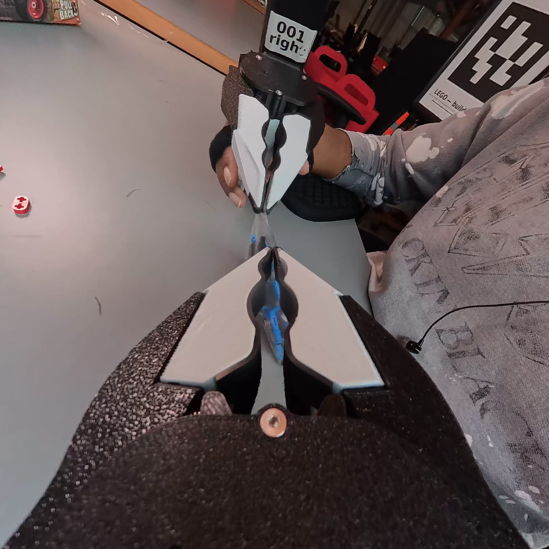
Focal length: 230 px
- I want to know how far point (329, 123) is from the camera. Tell me briefly.
- I'd say 91.8 centimetres.
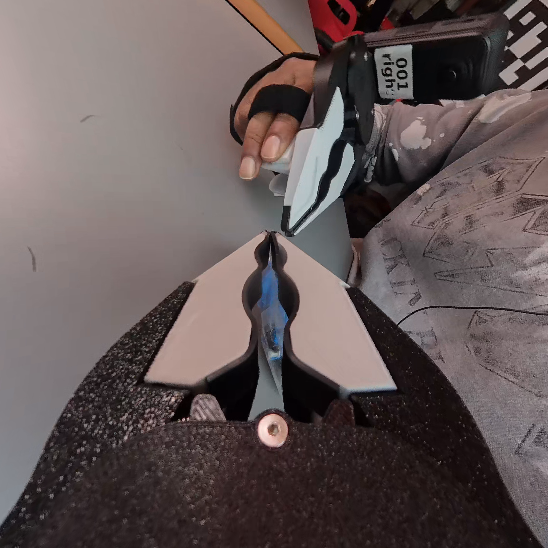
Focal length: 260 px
- I want to know how far point (73, 13) is from the camera. Tell me briefly.
- I'd say 22.6 centimetres.
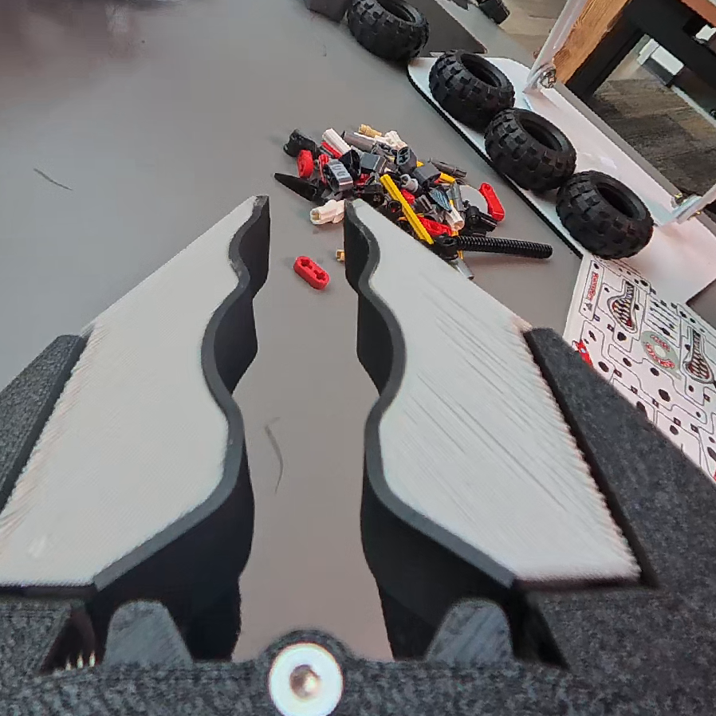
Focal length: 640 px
- I want to know how far point (308, 27) is from the camera. Tell me briefly.
- I'd say 37.9 centimetres.
